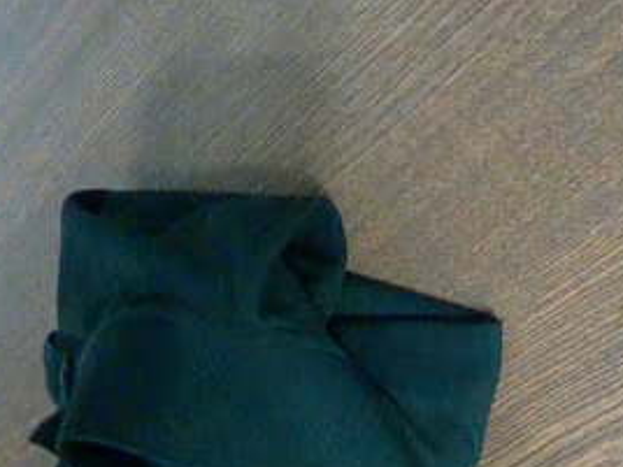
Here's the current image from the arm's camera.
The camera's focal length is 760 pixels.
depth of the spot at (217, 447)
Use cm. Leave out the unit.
30.3
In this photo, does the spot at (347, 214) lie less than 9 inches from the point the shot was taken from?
No
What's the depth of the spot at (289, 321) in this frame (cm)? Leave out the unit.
31.4
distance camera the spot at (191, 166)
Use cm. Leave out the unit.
39.0
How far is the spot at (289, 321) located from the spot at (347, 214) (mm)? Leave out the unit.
60
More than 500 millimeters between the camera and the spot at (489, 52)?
No
